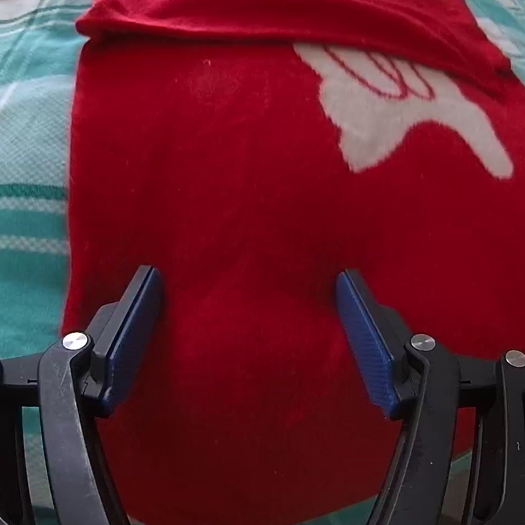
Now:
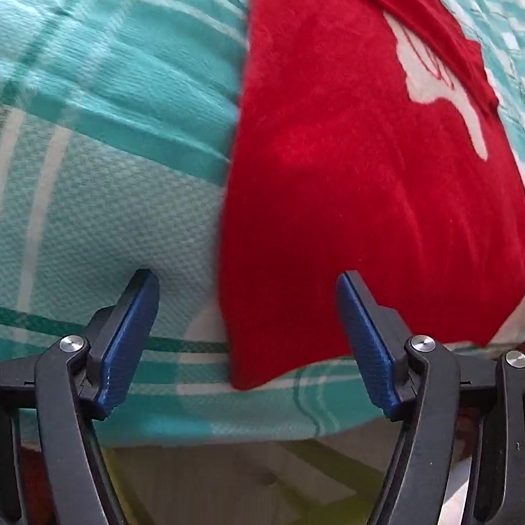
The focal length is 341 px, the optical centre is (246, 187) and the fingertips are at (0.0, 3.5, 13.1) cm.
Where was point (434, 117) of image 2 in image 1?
[405, 171]
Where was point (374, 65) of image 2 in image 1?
[274, 155]
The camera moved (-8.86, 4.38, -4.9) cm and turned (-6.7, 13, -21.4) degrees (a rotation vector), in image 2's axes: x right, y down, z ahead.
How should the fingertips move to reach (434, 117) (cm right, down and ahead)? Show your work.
Same point in image 1: (405, 171)
Lens distortion: too large to triangulate
Depth ≈ 19.7 cm
Right of the camera ≈ 12.4 cm
Down from the camera ≈ -4.6 cm
From the fingertips = (right, down, depth) - fingertips = (12.4, -4.6, 19.7) - (0.0, 3.5, 13.1) = (12.4, -8.1, 6.6) cm
Is that point where the fingertips would close? no
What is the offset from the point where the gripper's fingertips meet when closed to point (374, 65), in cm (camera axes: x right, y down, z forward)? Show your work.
Same point in image 1: (274, 155)
Lens distortion: too large to triangulate
Depth ≈ 18.0 cm
Right of the camera ≈ 7.5 cm
Down from the camera ≈ -7.1 cm
From the fingertips = (right, down, depth) - fingertips = (7.5, -7.1, 18.0) - (0.0, 3.5, 13.1) = (7.5, -10.6, 4.9) cm
Is that point where the fingertips would close? no
